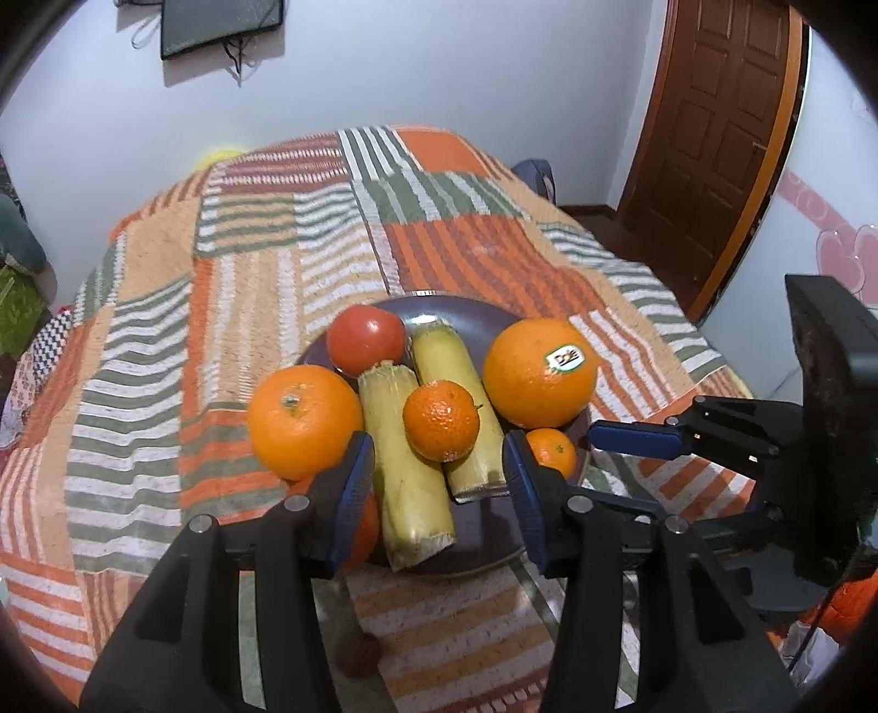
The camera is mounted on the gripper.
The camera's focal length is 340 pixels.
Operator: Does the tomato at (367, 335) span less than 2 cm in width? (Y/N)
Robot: N.
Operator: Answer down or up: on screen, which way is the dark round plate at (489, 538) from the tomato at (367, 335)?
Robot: Down.
